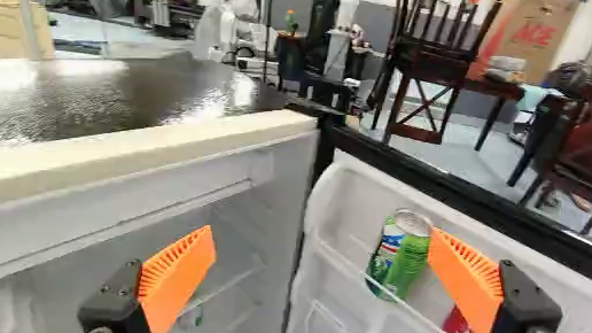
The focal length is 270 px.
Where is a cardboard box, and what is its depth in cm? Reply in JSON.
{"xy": [534, 20], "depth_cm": 197.0}
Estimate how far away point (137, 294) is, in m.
0.12
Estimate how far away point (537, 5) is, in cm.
192.3
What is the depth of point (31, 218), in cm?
28.0
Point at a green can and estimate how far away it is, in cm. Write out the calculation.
Position in the image: (398, 258)
Edges: (387, 289), (416, 214)
Span in pixels = sqrt((416 - 387)**2 + (289 - 214)**2) = 80 px
Actual span ~ 10.1 cm
Distance from the camera = focal length * actual span / span in pixels = 270 * 10.1 / 80 = 34.1 cm
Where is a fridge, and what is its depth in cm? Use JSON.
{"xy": [294, 192], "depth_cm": 51.0}
